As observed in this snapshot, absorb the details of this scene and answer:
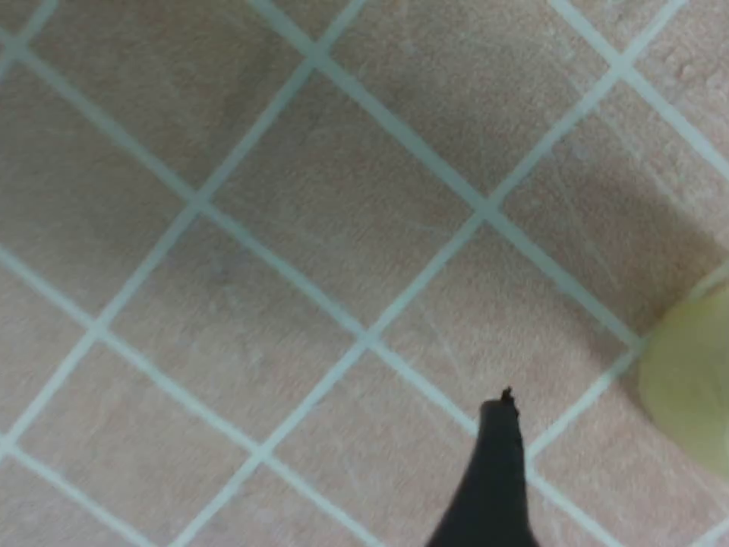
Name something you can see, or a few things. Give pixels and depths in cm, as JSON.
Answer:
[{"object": "dumpling", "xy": [716, 394], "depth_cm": 13.5}]

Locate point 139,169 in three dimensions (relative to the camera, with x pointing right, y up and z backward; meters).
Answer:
(-0.050, 0.023, -0.159)

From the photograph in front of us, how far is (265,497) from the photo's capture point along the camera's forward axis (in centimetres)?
17.6

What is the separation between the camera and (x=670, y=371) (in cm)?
13.6

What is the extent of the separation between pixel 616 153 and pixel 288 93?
7.3 centimetres

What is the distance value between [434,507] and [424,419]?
24 mm

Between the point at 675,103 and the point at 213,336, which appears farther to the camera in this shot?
the point at 213,336

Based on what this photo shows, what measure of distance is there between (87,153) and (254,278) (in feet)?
0.149

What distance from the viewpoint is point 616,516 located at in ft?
0.550

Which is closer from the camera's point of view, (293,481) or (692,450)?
(692,450)

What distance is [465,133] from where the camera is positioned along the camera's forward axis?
0.150m

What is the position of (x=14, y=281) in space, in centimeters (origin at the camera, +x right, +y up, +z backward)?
(-8.1, -0.2, -16.9)

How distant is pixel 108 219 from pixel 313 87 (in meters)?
0.056

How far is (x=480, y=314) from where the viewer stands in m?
0.159

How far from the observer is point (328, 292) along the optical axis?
6.36 inches

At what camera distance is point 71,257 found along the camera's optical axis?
0.544 ft

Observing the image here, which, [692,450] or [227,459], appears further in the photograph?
[227,459]

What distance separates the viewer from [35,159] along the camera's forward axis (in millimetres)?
161
